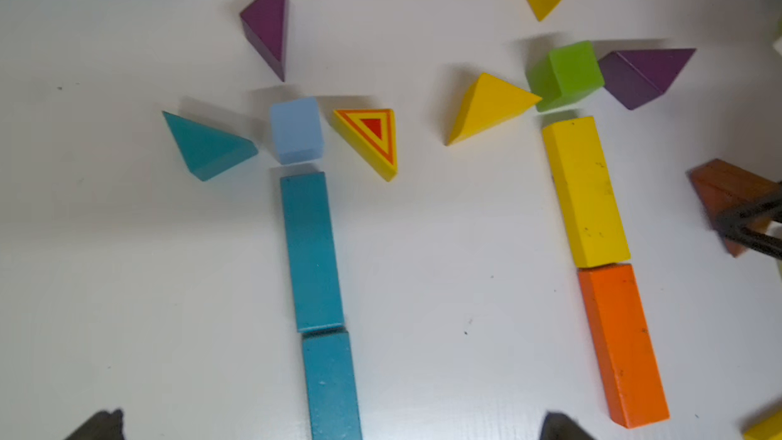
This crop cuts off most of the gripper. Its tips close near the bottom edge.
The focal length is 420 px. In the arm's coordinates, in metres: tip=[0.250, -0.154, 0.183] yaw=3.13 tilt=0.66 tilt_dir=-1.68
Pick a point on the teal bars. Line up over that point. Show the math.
Teal bars: at (309, 250)
Going straight down, the gripper lands at: (311, 340)
Gap right in the picture ~ -0.002 m
Gap up in the picture ~ 0.050 m
Picture right, in the arm's axes = (cos(yaw), sin(yaw)) = (cos(3.13), sin(3.13)) = (-1.000, 0.012)
Picture up, in the arm's axes = (-sin(yaw), cos(yaw)) = (-0.012, -1.000)
Move = gap right * picture right + gap up * picture up = -0.002 * (-1.000, 0.012) + 0.050 * (-0.012, -1.000) = (0.001, -0.050) m
New position = tip + move = (0.250, -0.154) + (0.001, -0.050) = (0.251, -0.204) m
Length of the move = sqrt(0.001**2 + (-0.050)**2) = 0.050 m
Lined up before moving (within 0.02 m)? 0.050 >= 0.02, so no
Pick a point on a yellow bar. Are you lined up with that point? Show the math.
Yellow bar: at (585, 189)
Going straight down, the gripper lands at: (311, 340)
Gap right in the picture ~ 0.177 m
Gap up in the picture ~ 0.086 m
Picture right, in the arm's axes = (cos(yaw), sin(yaw)) = (cos(3.13), sin(3.13)) = (-1.000, 0.012)
Picture up, in the arm's axes = (-sin(yaw), cos(yaw)) = (-0.012, -1.000)
Move = gap right * picture right + gap up * picture up = 0.177 * (-1.000, 0.012) + 0.086 * (-0.012, -1.000) = (-0.178, -0.084) m
New position = tip + move = (0.250, -0.154) + (-0.178, -0.084) = (0.072, -0.238) m
Length of the move = sqrt((-0.178)**2 + (-0.084)**2) = 0.197 m
Lined up (within 0.02 m)? 0.197 >= 0.02, so no
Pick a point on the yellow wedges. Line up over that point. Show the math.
Yellow wedges: at (487, 108)
Going straight down, the gripper lands at: (311, 340)
Gap right in the picture ~ 0.109 m
Gap up in the picture ~ 0.131 m
Picture right, in the arm's axes = (cos(yaw), sin(yaw)) = (cos(3.13), sin(3.13)) = (-1.000, 0.012)
Picture up, in the arm's axes = (-sin(yaw), cos(yaw)) = (-0.012, -1.000)
Move = gap right * picture right + gap up * picture up = 0.109 * (-1.000, 0.012) + 0.131 * (-0.012, -1.000) = (-0.111, -0.130) m
New position = tip + move = (0.250, -0.154) + (-0.111, -0.130) = (0.139, -0.284) m
Length of the move = sqrt((-0.111)**2 + (-0.130)**2) = 0.171 m
Lined up before moving (within 0.02 m)? 0.171 >= 0.02, so no
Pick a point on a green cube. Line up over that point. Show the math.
Green cube: at (568, 70)
Going straight down, the gripper lands at: (311, 340)
Gap right in the picture ~ 0.161 m
Gap up in the picture ~ 0.154 m
Picture right, in the arm's axes = (cos(yaw), sin(yaw)) = (cos(3.13), sin(3.13)) = (-1.000, 0.012)
Picture up, in the arm's axes = (-sin(yaw), cos(yaw)) = (-0.012, -1.000)
Move = gap right * picture right + gap up * picture up = 0.161 * (-1.000, 0.012) + 0.154 * (-0.012, -1.000) = (-0.163, -0.152) m
New position = tip + move = (0.250, -0.154) + (-0.163, -0.152) = (0.087, -0.306) m
Length of the move = sqrt((-0.163)**2 + (-0.152)**2) = 0.223 m
Lined up before moving (within 0.02 m)? 0.223 >= 0.02, so no
